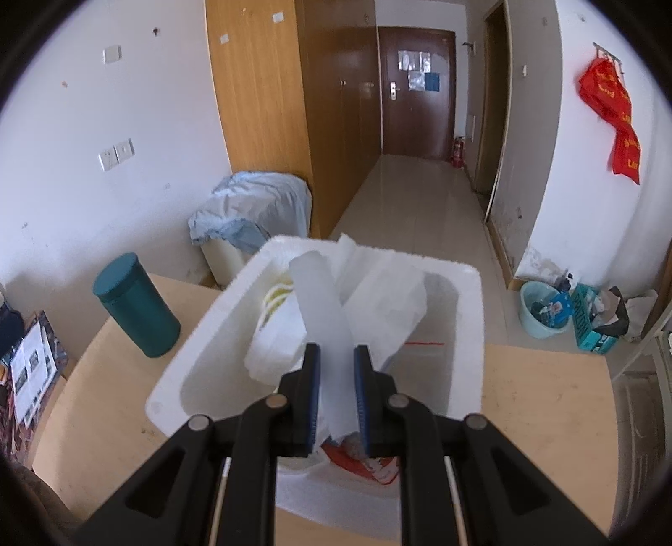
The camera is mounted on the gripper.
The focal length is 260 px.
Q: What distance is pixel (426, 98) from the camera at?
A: 265cm
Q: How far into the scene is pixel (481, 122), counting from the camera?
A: 194cm
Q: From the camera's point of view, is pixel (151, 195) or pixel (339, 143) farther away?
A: pixel (339, 143)
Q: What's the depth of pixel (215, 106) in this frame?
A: 117cm
